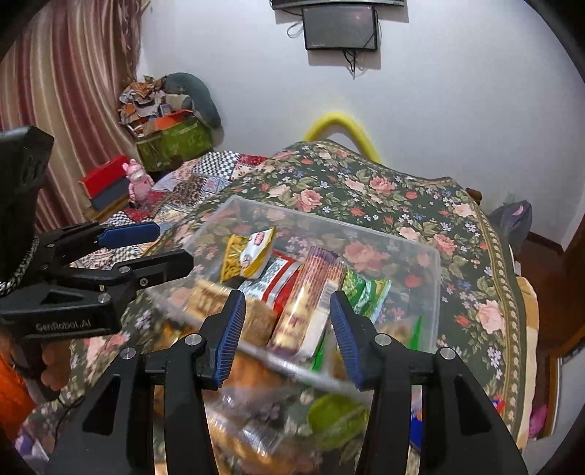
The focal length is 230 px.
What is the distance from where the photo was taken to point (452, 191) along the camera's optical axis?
42.7cm

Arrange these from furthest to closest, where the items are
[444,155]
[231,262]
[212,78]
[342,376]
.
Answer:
[212,78], [444,155], [231,262], [342,376]

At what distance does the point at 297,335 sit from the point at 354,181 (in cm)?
40.7

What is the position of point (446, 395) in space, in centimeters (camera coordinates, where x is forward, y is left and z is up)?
(4.3, -4.8, -4.6)

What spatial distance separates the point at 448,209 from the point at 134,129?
1903mm

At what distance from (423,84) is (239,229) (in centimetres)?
126.2

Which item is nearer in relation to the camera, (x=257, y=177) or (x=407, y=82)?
(x=257, y=177)

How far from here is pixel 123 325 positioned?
23.9cm

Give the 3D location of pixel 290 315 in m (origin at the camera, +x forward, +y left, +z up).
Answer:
(0.190, -0.003, -0.063)

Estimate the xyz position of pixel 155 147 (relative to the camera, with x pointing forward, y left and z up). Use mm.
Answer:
(1274, 898, 658)

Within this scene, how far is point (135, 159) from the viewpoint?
1358 millimetres

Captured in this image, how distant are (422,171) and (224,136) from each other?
1428mm

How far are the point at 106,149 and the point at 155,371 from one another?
1.907 m

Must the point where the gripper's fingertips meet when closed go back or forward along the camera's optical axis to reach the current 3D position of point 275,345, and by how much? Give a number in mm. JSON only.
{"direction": "forward", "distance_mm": 49}

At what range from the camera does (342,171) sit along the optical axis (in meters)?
0.514

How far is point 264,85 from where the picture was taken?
1.189m

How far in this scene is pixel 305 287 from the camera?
204 mm

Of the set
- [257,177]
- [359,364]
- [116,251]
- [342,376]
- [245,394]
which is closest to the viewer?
[359,364]

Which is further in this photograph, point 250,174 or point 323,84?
point 323,84

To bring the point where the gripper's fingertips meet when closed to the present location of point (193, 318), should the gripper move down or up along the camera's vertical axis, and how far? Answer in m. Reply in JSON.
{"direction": "down", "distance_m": 0.026}

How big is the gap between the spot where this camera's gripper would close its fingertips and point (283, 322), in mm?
67

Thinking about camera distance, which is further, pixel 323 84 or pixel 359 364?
pixel 323 84

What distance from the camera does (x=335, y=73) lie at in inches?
39.17

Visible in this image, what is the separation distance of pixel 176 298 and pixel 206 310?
115 mm

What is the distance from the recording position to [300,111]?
48.85 inches

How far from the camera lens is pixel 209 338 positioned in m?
0.076

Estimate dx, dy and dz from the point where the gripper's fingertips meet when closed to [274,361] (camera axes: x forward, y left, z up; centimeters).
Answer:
(1.3, 1.0, -4.6)
